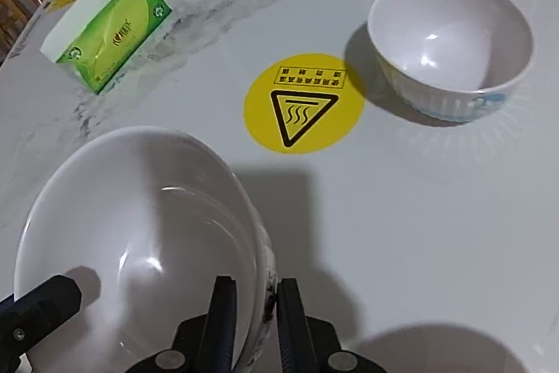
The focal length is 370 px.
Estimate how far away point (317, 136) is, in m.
0.269
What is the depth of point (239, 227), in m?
0.152
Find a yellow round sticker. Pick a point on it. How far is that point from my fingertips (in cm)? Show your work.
Where the fingertips would meet: at (257, 291), depth ~ 12.9 cm
Yellow round sticker: at (302, 103), depth ~ 28.6 cm
Ahead = object depth - fingertip depth = 28.6 - 12.9 = 15.7 cm
Right of the fingertips ~ 3.7 cm
Down from the fingertips ~ -10.3 cm
Distance = sqrt(ahead**2 + right**2 + down**2) = sqrt(15.7**2 + 3.7**2 + (-10.3)**2) = 19.1 cm
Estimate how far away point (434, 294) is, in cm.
19.9
